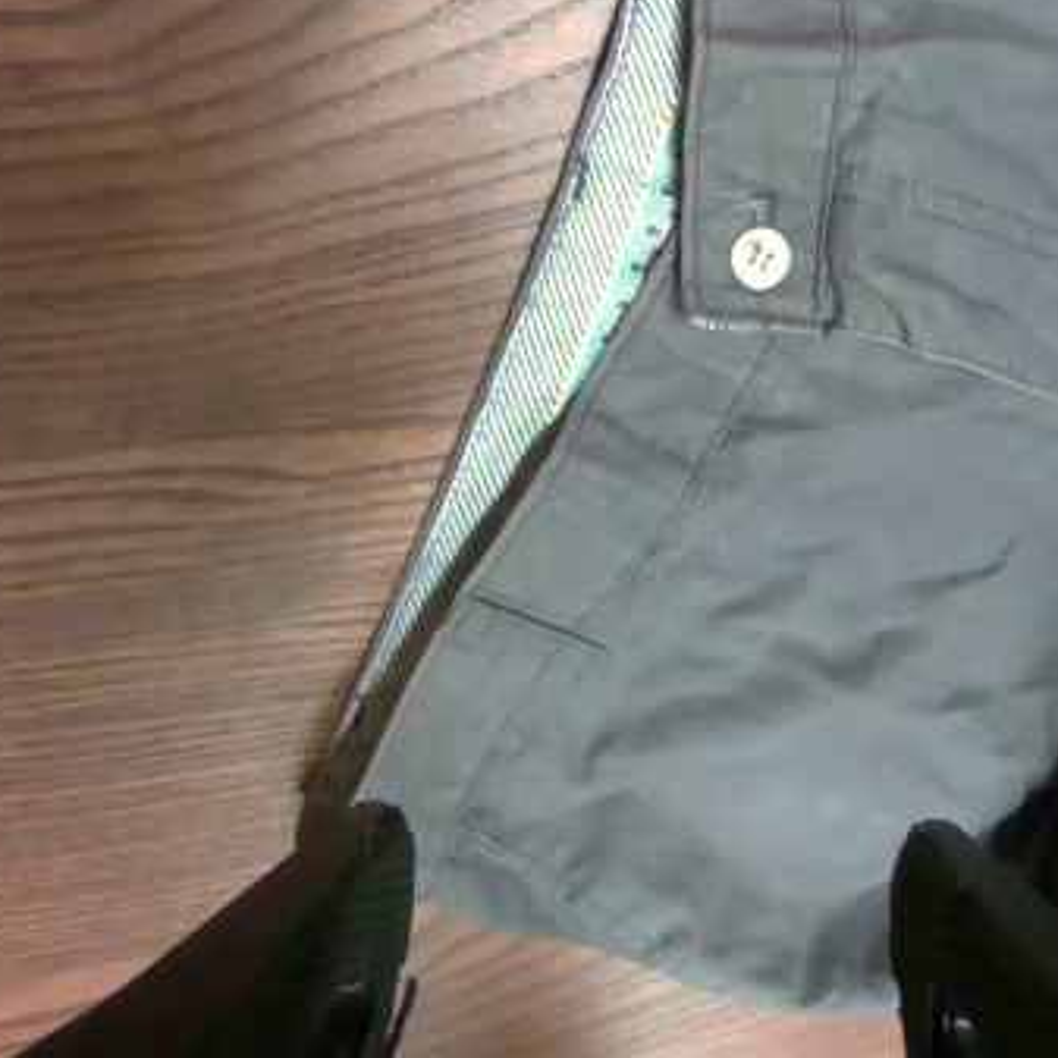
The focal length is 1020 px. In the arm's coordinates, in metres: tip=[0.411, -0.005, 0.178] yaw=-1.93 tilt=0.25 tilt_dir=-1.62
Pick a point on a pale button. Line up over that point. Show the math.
Pale button: at (758, 246)
Going straight down, the gripper lands at: (488, 364)
Gap right in the image ≈ 0.072 m
Gap up in the image ≈ 0.028 m
Image right, in the arm's axes = (cos(yaw), sin(yaw)) = (cos(-1.93), sin(-1.93)) = (-0.352, -0.936)
Image up, in the arm's axes = (-sin(yaw), cos(yaw)) = (0.936, -0.352)
Move = gap right × image right + gap up × image up = 0.072 × (-0.352, -0.936) + 0.028 × (0.936, -0.352) = (0.001, -0.077) m
Target = tip + move = (0.411, -0.005) + (0.001, -0.077) = (0.412, -0.082) m
Distance to move = √(0.001² + (-0.077)²) = 0.077 m
Lined up to begin with (within 0.02 m)? 0.077 ≥ 0.02, so no
